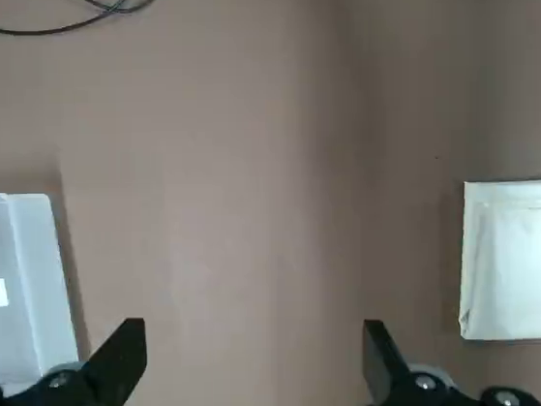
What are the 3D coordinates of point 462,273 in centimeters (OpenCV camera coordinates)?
(30.5, 11.2, 58.8)

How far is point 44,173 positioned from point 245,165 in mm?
313

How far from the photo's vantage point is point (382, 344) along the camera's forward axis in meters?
0.118

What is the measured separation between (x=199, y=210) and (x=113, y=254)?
15.5cm

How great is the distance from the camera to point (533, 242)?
573 millimetres

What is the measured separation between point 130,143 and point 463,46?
0.522 meters

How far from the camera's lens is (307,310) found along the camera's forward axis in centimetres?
59.9

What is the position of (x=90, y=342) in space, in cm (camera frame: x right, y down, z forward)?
(-29.3, 22.7, 61.2)

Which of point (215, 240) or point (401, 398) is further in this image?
point (215, 240)

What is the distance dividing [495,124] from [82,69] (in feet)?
2.067

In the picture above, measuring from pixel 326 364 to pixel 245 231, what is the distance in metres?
0.257

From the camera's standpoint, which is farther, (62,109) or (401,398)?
(62,109)

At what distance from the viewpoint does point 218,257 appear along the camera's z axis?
592mm

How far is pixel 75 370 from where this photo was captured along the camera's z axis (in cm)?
10.3

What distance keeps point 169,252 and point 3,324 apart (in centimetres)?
29.7

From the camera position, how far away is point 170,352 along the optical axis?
611 mm

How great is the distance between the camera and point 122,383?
122 mm

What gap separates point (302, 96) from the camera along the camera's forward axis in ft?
1.850

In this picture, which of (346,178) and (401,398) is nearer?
(401,398)

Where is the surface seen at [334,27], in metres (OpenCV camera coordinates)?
(0.095, -0.259, 0.552)

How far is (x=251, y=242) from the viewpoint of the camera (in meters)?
0.589
